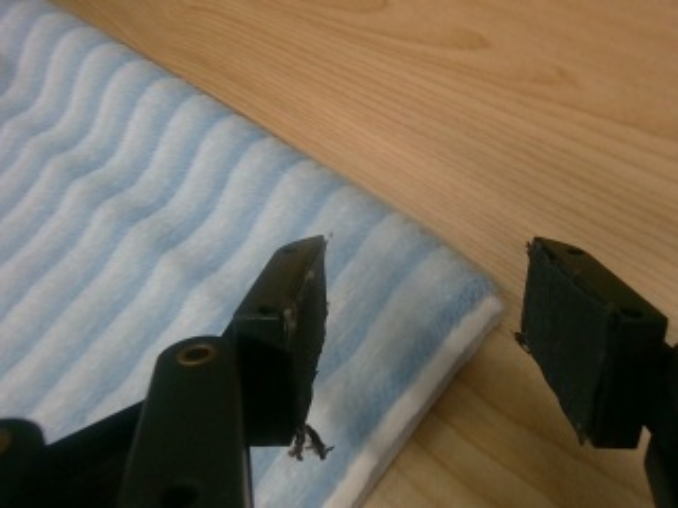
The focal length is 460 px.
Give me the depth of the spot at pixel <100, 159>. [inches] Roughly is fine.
8 in
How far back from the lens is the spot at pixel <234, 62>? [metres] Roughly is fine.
0.21 m
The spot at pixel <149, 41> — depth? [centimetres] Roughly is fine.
23 cm
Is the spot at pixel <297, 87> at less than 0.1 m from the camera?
No
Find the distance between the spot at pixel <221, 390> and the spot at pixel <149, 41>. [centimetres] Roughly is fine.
22 cm
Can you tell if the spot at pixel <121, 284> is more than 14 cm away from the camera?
Yes
